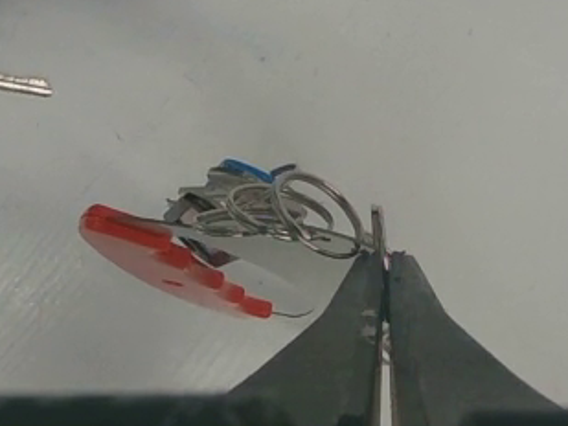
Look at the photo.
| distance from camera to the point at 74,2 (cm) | 33.6 |
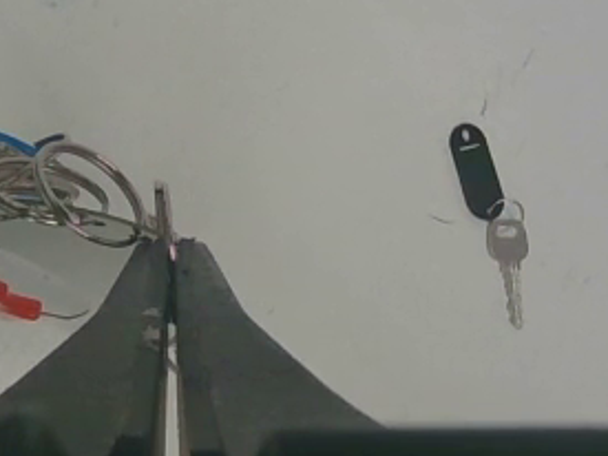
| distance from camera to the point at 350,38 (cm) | 41.0 |
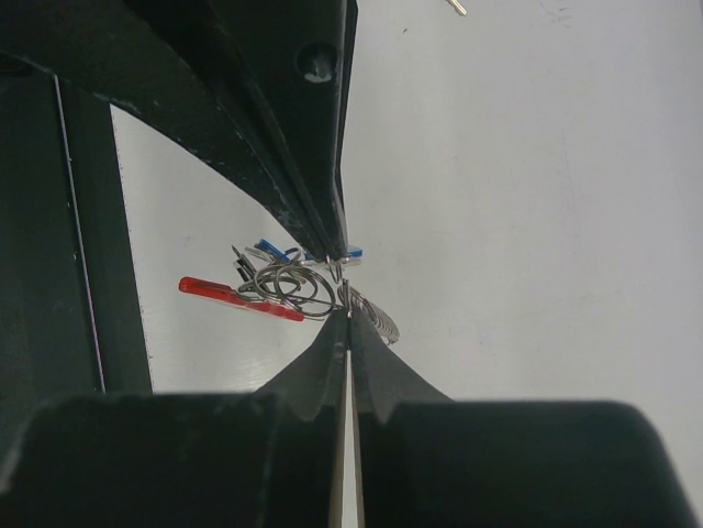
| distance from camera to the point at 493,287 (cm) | 43.4 |
